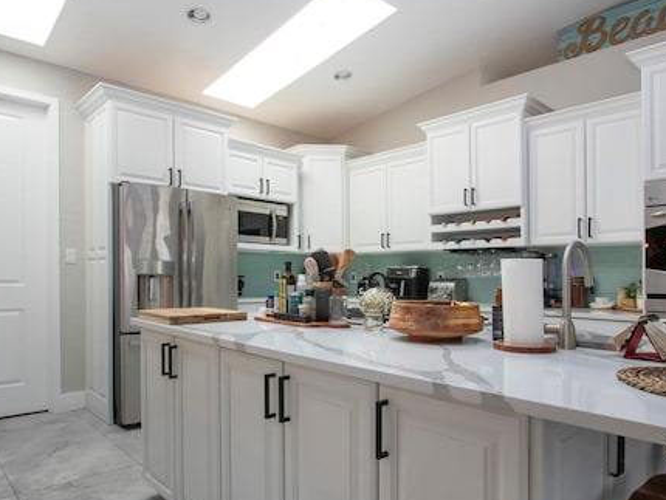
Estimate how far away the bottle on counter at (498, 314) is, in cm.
153.8
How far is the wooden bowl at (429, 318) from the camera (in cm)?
149.2
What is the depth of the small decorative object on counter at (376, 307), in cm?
187.8
